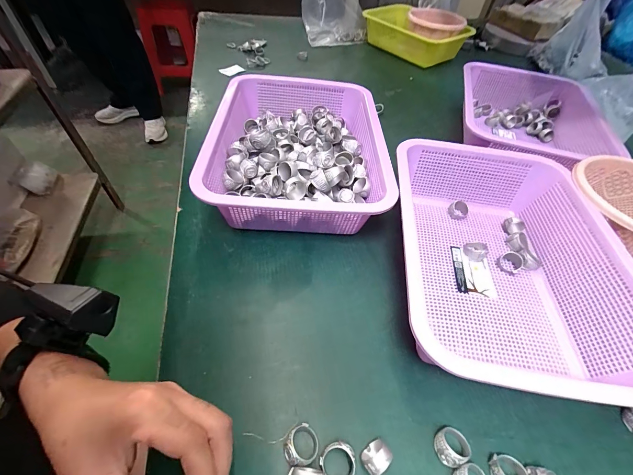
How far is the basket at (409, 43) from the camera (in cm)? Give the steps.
Opposite edges: (362, 13), (461, 47)
Actual span ≈ 28.8 cm
Apparent span = sqrt((461 - 362)^2 + (47 - 13)^2) = 105 px
Focal length ≈ 290 px
Depth = focal length * actual span / apparent span = 290 * 28.8 / 105 = 79.5 cm
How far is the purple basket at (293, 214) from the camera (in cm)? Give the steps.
Opposite edges: (188, 179), (396, 179)
Actual span ≈ 29.8 cm
Apparent span = 396 - 188 = 208 px
Depth = focal length * actual span / apparent span = 290 * 29.8 / 208 = 41.5 cm
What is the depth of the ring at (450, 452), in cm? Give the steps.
Opposite edges: (440, 428), (462, 465)
Actual span ≈ 3.4 cm
Apparent span = sqrt((462 - 440)^2 + (465 - 428)^2) = 43 px
Depth = focal length * actual span / apparent span = 290 * 3.4 / 43 = 22.9 cm
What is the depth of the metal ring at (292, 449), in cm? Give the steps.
Opposite edges: (302, 422), (302, 467)
Actual span ≈ 3.5 cm
Apparent span = 467 - 422 = 45 px
Depth = focal length * actual span / apparent span = 290 * 3.5 / 45 = 22.6 cm
